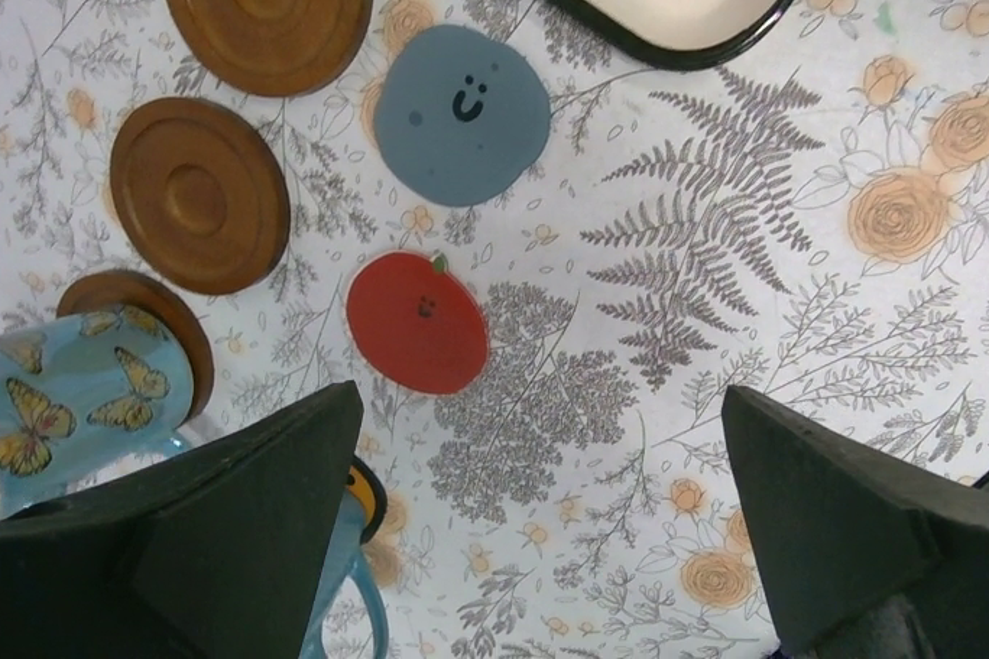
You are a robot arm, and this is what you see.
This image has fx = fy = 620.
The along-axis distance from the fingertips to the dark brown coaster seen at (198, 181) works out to 0.196 meters.
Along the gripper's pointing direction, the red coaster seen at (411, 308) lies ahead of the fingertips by 0.141 meters.
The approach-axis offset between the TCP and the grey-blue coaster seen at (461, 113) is 0.187 meters.
